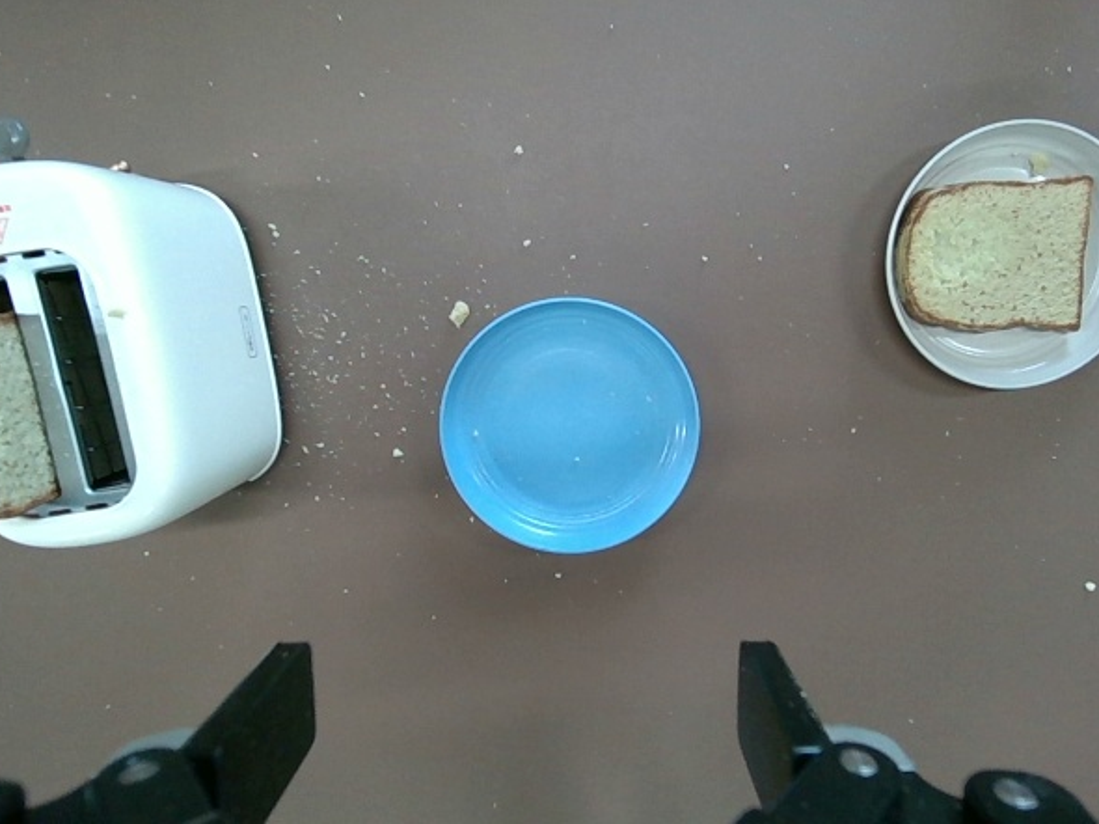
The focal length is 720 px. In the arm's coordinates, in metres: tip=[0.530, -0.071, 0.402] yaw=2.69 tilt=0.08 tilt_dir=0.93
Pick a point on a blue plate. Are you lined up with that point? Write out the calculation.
Blue plate: at (570, 412)
Where the gripper would land: (568, 381)
Gap right in the image ~ 0.001 m
Gap up in the image ~ -0.025 m
Image right, in the arm's axes = (cos(yaw), sin(yaw)) = (cos(2.69), sin(2.69)) = (-0.900, 0.436)
Image up, in the arm's axes = (-sin(yaw), cos(yaw)) = (-0.436, -0.900)
Move = gap right * image right + gap up * image up = 0.001 * (-0.900, 0.436) + (-0.025) * (-0.436, -0.900) = (0.010, 0.023) m
New position = tip + move = (0.530, -0.071) + (0.010, 0.023) = (0.540, -0.048) m
Distance to move = sqrt(0.010**2 + 0.023**2) = 0.025 m
Lined up (within 0.02 m)? 0.025 >= 0.02, so no
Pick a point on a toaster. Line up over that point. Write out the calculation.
Toaster: at (123, 273)
Where the gripper would land: (568, 381)
Gap right in the image ~ -0.242 m
Gap up in the image ~ 0.091 m
Image right, in the arm's axes = (cos(yaw), sin(yaw)) = (cos(2.69), sin(2.69)) = (-0.900, 0.436)
Image up, in the arm's axes = (-sin(yaw), cos(yaw)) = (-0.436, -0.900)
Move = gap right * image right + gap up * image up = -0.242 * (-0.900, 0.436) + 0.091 * (-0.436, -0.900) = (0.178, -0.187) m
New position = tip + move = (0.530, -0.071) + (0.178, -0.187) = (0.708, -0.258) m
Distance to move = sqrt(0.178**2 + (-0.187)**2) = 0.258 m
Lined up already (within 0.02 m)? 0.258 >= 0.02, so no
